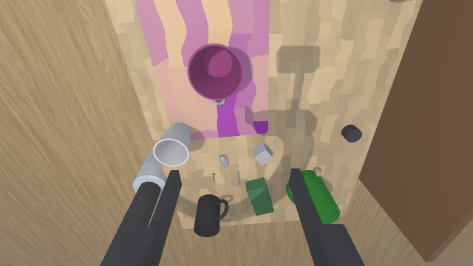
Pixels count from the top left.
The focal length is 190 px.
With the gripper as reference, the block at column 262, row 154 sits to the right.
The axial distance from the jaws to the block at column 262, row 154 is 9.4 in.
The cup at column 173, row 148 sits 12.0 in from the gripper's fingertips.
